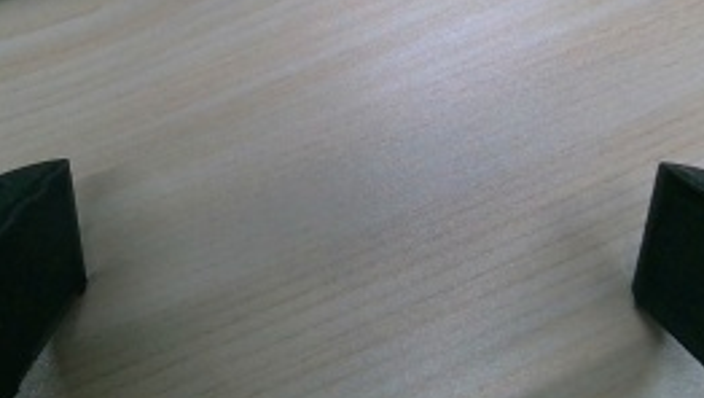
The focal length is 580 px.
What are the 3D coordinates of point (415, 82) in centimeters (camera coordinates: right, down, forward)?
(1.2, -2.3, 11.5)

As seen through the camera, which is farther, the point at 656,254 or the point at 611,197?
the point at 611,197

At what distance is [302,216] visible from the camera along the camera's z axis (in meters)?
0.103

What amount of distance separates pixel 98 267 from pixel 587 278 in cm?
8.3

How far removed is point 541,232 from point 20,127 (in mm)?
98

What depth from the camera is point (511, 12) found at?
0.124 metres

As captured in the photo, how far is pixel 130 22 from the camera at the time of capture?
0.116 meters

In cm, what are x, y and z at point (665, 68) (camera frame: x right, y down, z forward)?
(6.3, -2.7, 12.1)

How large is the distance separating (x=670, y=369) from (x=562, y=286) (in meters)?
0.020

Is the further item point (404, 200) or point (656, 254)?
point (404, 200)

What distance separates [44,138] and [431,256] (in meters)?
0.075

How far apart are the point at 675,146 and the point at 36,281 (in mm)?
112

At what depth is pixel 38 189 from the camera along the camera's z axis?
75mm

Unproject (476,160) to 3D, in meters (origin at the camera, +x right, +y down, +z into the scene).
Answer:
(0.023, -0.007, 0.110)

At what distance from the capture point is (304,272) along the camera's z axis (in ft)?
0.327

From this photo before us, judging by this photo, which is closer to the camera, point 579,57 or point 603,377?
point 603,377

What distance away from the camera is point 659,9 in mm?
127

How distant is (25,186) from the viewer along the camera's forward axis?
7.5 centimetres

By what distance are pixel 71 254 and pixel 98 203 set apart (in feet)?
0.068

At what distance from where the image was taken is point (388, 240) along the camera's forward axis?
103 millimetres

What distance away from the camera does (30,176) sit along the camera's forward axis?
7.8cm
